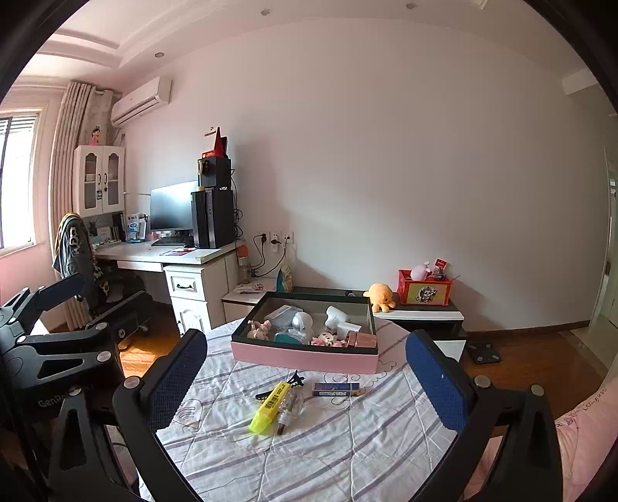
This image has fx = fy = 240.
measured depth of the yellow plush - 131 cm
estimated depth of the pink open box - 41 cm
distance from camera to the surface at (x=128, y=178) - 185 cm
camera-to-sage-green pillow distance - Not in the image
the surface at (x=506, y=278) distance to camera - 135 cm
yellow highlighter in frame - Yes
